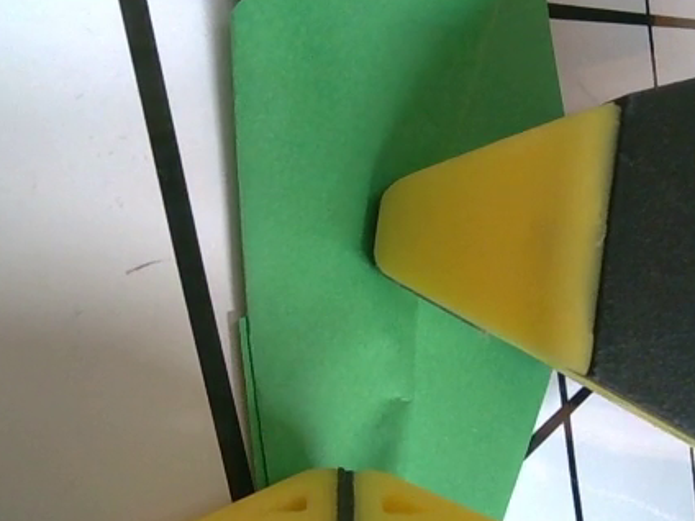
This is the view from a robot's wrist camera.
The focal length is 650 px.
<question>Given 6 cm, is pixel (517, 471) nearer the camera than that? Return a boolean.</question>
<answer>false</answer>
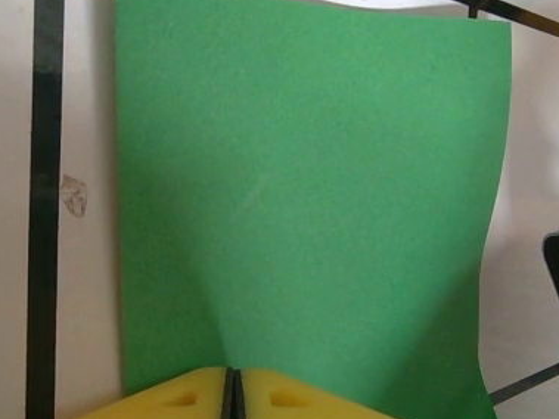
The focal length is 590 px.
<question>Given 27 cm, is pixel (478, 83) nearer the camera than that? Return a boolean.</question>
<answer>true</answer>
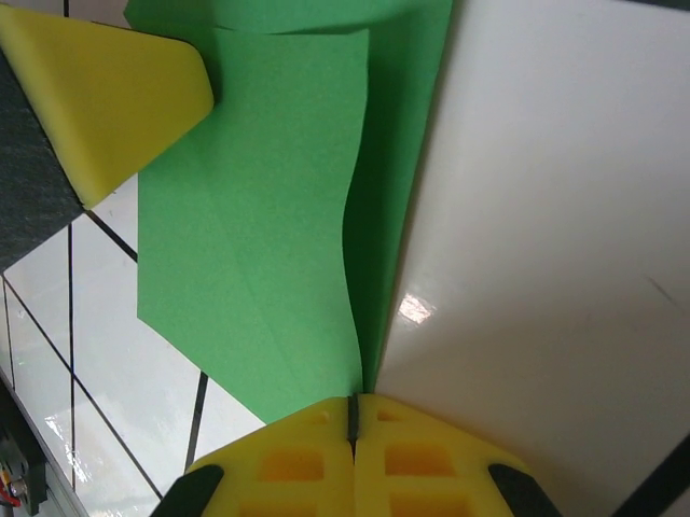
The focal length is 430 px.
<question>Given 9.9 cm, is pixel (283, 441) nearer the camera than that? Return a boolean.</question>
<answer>true</answer>
